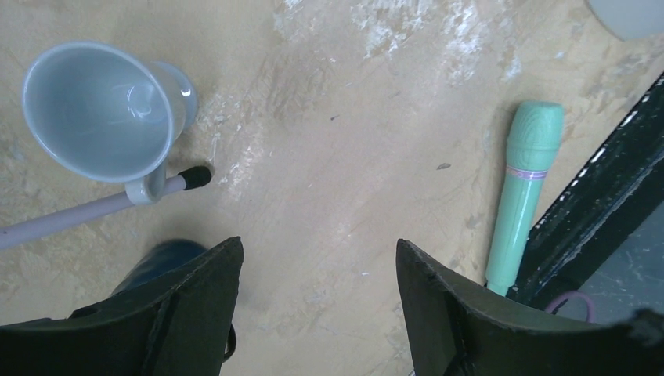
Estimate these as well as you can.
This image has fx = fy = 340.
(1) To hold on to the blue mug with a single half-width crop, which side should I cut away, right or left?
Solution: right
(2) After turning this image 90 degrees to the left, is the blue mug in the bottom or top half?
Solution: bottom
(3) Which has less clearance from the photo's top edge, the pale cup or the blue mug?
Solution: the pale cup
